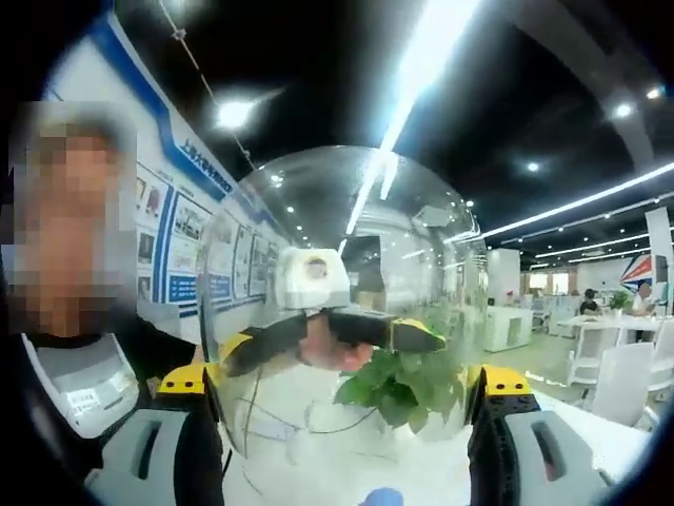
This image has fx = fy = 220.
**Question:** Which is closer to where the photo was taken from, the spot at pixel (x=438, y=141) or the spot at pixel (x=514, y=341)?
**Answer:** The spot at pixel (x=438, y=141)

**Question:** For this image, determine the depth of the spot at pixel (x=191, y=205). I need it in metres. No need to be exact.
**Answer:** 1.9 metres

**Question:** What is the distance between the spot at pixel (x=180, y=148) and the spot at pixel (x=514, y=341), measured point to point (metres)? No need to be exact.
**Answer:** 5.6 metres

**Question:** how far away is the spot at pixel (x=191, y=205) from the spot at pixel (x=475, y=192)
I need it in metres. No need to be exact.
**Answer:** 3.8 metres

